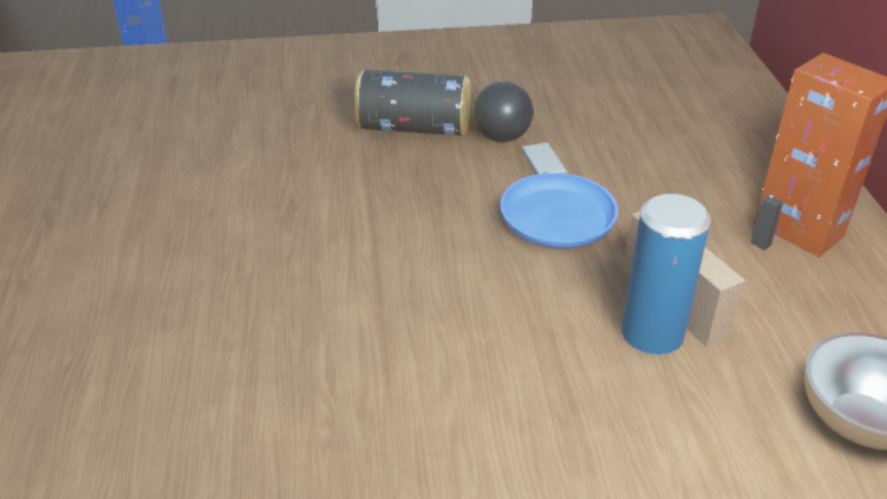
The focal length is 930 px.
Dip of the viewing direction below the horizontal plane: 39 deg
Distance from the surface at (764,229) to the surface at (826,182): 0.071 metres
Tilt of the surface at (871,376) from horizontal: 45 deg
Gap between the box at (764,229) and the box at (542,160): 0.199 metres
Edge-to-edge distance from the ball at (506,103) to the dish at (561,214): 0.071 metres
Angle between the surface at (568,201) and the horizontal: 0 deg
